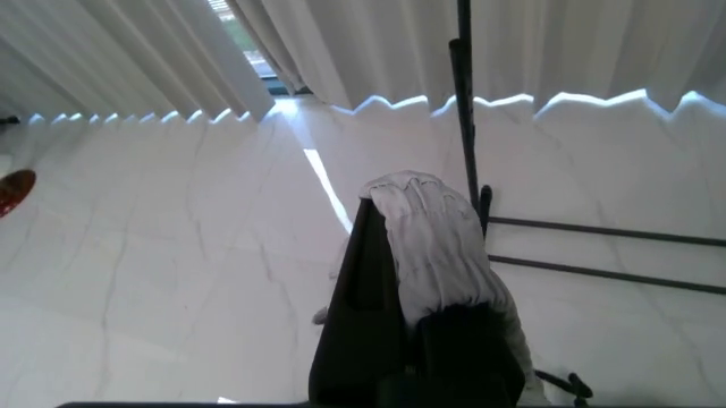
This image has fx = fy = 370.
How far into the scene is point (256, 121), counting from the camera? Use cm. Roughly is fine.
191 cm.
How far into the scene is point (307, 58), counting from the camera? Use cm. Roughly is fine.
164 cm.
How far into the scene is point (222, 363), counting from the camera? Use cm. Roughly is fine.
125 cm.
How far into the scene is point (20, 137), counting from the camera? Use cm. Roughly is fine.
255 cm.
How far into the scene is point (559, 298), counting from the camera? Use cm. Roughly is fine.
107 cm.
